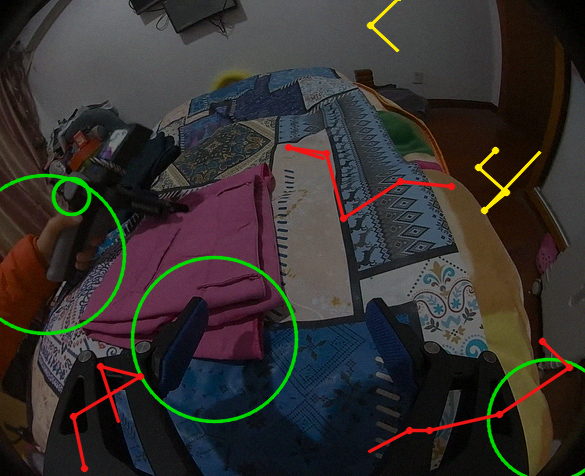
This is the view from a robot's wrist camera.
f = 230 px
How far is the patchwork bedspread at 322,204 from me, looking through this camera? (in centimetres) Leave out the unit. 22.0
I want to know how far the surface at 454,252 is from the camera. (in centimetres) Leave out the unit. 13.3
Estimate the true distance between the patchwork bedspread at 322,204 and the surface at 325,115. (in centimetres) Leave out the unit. 26.9
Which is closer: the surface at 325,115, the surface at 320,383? surface at 320,383
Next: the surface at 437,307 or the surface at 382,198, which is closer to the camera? surface at 437,307
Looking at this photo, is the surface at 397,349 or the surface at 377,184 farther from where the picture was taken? surface at 377,184
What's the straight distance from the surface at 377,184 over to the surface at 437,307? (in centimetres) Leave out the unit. 12.3
